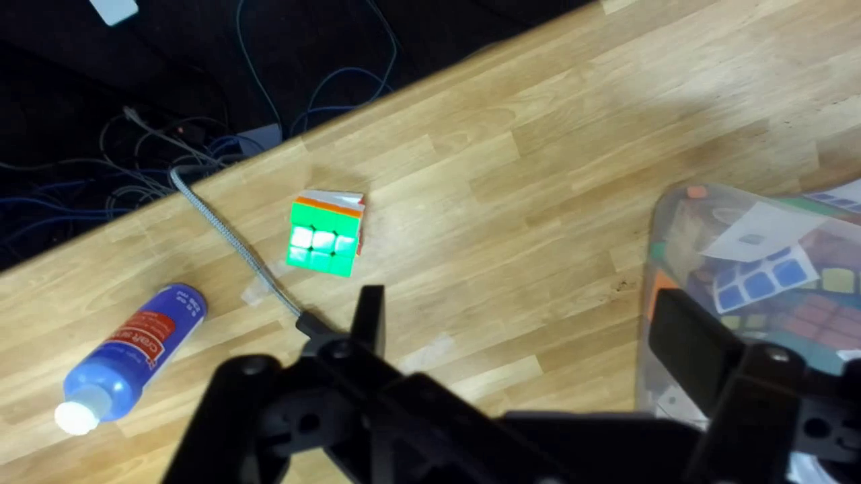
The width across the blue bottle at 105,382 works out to 0.048m.
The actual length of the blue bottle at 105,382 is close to 0.157m.
